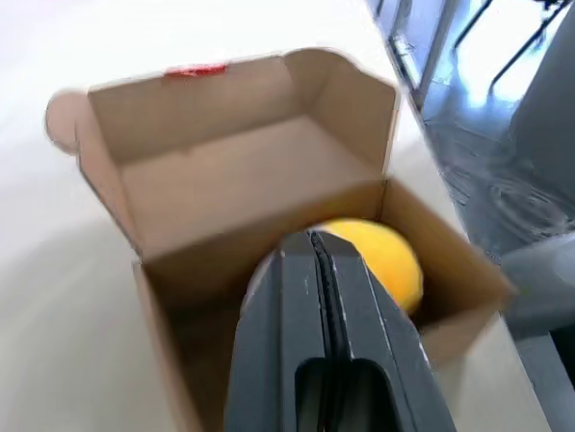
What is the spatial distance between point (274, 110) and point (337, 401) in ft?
0.847

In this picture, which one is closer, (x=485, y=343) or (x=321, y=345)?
(x=321, y=345)

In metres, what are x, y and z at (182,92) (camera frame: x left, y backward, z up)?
(0.073, -0.263, 0.086)

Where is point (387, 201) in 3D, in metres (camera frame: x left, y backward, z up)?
(-0.056, -0.215, 0.008)

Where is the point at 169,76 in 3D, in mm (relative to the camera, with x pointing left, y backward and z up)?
(80, -255, 94)

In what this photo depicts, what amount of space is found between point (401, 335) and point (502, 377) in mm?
164

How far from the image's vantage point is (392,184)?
207 millimetres

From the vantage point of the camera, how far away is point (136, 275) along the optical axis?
0.154 meters

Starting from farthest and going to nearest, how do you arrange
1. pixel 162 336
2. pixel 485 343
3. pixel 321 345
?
1. pixel 485 343
2. pixel 162 336
3. pixel 321 345

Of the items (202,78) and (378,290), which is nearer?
(378,290)

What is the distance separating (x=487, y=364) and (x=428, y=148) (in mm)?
179

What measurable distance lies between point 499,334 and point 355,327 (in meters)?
0.180

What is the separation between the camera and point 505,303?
6.33 inches

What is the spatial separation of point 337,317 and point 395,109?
0.606 feet

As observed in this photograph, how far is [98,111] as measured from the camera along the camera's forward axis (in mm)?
245

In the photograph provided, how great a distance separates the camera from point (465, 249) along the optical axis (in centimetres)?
17.1

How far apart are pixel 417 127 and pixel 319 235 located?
0.920 ft

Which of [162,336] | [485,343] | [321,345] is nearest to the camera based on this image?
[321,345]

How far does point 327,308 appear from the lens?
0.064 m

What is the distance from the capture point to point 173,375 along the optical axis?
12.5cm

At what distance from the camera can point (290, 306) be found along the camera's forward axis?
62mm

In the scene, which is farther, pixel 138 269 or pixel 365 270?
pixel 138 269

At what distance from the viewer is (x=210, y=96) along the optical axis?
0.891 feet
